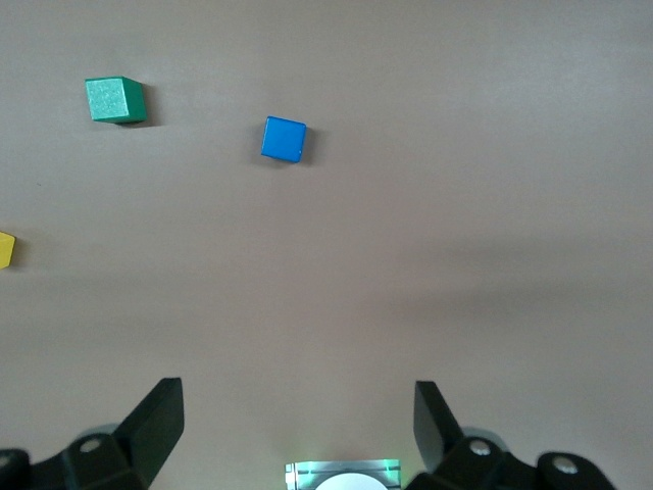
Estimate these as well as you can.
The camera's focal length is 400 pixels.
Prompt: If I'm looking through this camera, how far away is the surface at (56, 268)? (Unit: centimeters) Leave out the unit.
Response: 58.7

Prompt: Which of these two is further from the camera: the surface at (140, 110), the surface at (500, 288)?
Response: surface at (500, 288)

Prompt: Would you say the surface at (50, 186) lies more than 100 cm from where the camera is?
Response: Nope.

Prompt: Camera-to-surface at (526, 350) range? (Unit: centimeters) Leave out the unit.
Response: 62.1

Prompt: What's the range from the camera to the surface at (497, 266)? (Unit: centimeters) Leave out the unit.
Response: 58.9

